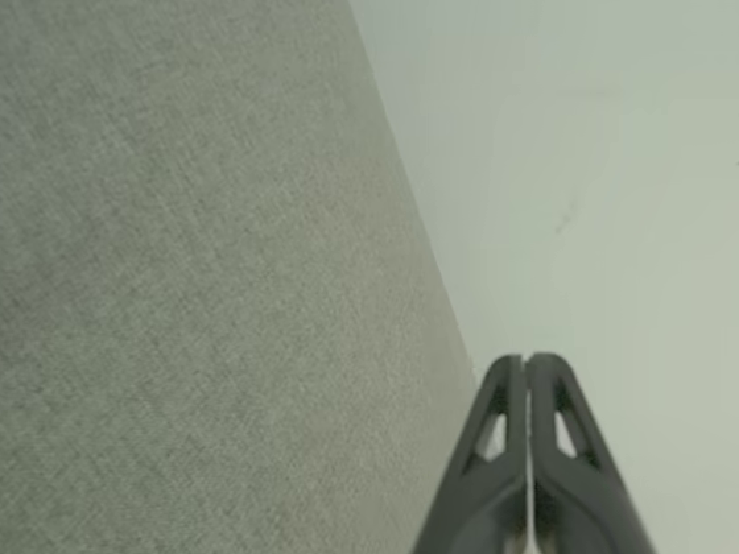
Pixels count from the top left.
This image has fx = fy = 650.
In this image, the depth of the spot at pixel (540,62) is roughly 56.0 cm.
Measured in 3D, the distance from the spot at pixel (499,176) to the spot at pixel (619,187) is 11.6 cm.
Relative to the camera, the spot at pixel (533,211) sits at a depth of 61.9 cm.
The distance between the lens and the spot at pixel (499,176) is 61.3 cm.
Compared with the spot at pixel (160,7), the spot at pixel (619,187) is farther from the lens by 36.4 cm.
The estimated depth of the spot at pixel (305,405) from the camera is 24.3 cm.
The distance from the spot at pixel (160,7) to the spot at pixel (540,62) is 41.3 cm.
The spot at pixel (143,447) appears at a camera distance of 17.7 cm.
